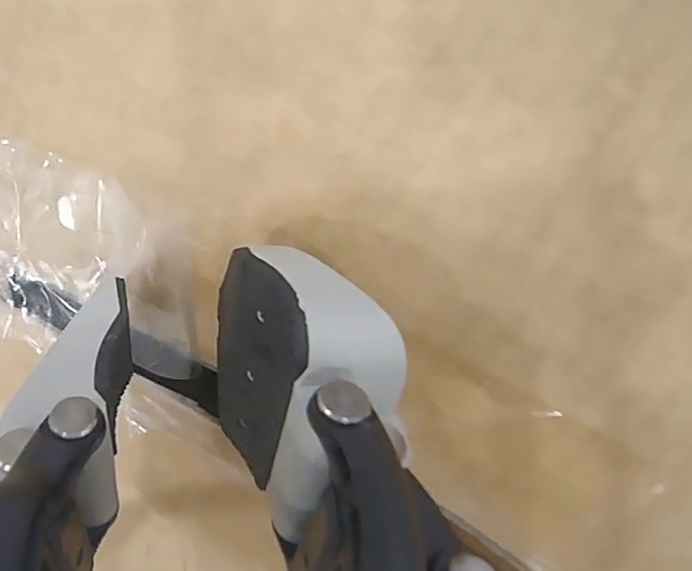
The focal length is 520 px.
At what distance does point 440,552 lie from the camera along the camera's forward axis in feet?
0.252

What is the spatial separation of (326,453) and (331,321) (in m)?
0.025

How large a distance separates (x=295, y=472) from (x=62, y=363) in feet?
0.154

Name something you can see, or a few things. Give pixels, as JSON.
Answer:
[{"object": "box", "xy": [390, 63]}]

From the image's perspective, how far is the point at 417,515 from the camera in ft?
0.251

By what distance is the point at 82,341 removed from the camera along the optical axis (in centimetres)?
9.3

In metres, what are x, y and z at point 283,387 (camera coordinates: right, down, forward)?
(-0.012, 0.019, 0.096)

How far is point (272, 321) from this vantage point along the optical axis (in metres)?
0.100

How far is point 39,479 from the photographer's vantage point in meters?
0.066

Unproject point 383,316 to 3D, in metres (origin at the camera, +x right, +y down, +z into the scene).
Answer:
(0.006, 0.006, 0.102)

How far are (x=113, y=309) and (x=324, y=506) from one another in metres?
0.059

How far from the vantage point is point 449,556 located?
0.247ft

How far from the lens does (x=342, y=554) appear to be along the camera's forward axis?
0.227 ft

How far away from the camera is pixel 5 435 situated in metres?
0.072
